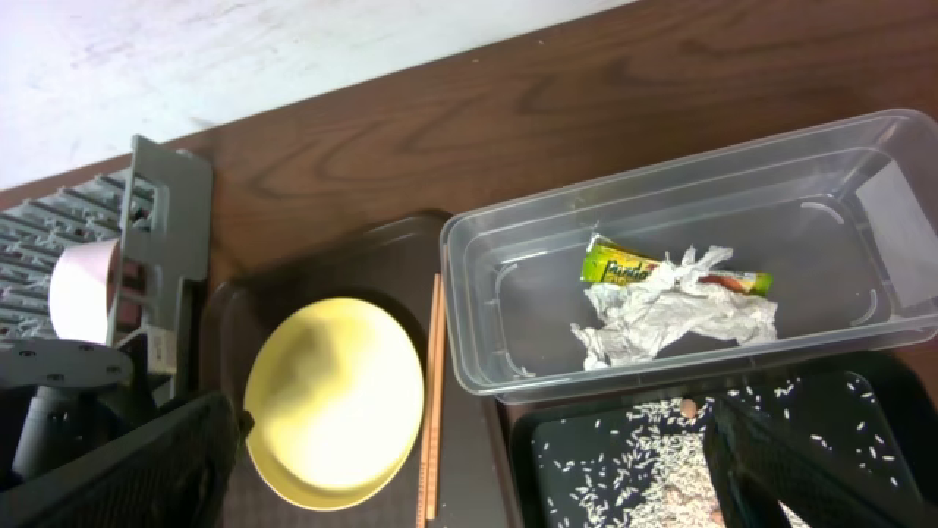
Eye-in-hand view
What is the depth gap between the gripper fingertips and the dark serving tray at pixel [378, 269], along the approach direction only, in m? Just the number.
0.359
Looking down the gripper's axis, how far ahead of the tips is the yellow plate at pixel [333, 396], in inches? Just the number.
11.1
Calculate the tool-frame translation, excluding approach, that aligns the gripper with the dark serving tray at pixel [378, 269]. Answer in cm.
left 8.9, down 13.4
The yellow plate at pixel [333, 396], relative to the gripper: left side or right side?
left
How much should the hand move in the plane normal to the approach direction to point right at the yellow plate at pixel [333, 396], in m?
left 0.126, down 0.231
